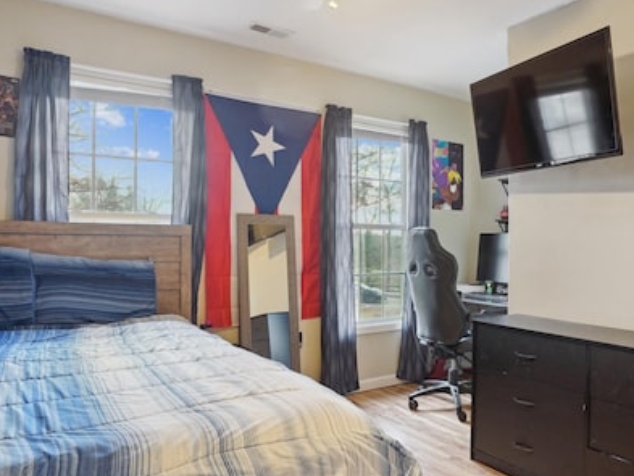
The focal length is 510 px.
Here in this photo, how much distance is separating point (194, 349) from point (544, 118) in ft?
6.75

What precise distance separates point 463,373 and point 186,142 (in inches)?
112

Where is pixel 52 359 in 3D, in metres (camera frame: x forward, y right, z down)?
(1.84, -0.92, 0.42)

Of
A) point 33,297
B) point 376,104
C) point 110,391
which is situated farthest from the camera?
point 376,104

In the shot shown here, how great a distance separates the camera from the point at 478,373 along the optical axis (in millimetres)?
2645

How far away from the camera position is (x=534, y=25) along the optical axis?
2948 mm

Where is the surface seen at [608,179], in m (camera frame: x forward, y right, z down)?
(2.57, 1.54, -0.31)

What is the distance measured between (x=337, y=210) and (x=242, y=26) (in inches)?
55.2

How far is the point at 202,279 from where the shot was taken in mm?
3315

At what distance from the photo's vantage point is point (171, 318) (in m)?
2.80

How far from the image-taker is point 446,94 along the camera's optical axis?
14.8 feet

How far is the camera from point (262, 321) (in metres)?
3.52

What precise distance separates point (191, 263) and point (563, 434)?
2248 mm

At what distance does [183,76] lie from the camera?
3283mm

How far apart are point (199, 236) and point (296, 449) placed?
2.22 m

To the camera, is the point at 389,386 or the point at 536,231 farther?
the point at 389,386

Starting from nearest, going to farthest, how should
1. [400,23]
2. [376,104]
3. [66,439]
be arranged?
[66,439] → [400,23] → [376,104]

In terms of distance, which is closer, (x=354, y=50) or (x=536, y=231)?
(x=536, y=231)

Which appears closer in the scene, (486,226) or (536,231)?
(536,231)

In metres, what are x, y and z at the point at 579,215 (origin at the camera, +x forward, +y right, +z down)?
(2.70, 1.46, -0.13)

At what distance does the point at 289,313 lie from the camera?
142 inches

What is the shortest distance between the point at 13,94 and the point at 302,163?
5.82ft

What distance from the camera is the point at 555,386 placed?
2275 mm
